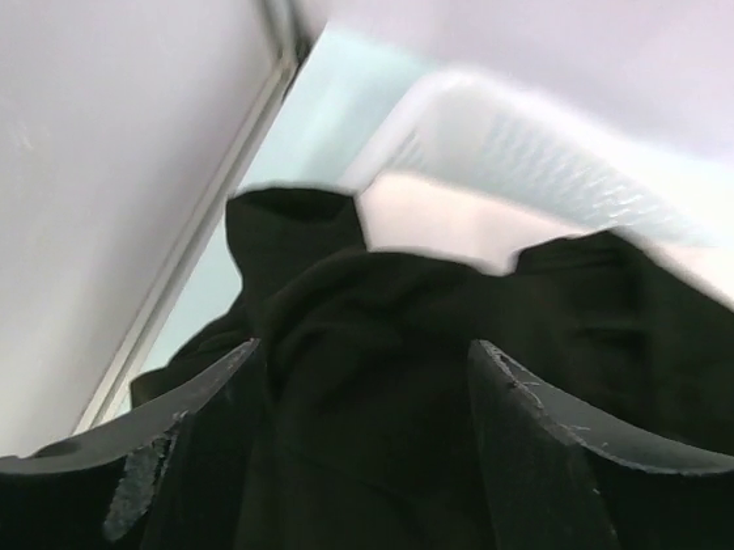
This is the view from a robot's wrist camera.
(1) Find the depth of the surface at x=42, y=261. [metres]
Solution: I'd estimate 0.315 metres.
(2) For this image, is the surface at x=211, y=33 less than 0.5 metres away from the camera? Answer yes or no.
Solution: yes
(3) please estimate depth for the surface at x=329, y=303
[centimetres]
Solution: About 20.1 centimetres.
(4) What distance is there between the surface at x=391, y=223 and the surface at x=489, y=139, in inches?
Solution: About 4.0 inches apart.
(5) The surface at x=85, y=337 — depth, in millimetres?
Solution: Roughly 383 millimetres.
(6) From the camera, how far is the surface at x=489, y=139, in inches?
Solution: It's 13.1 inches away.
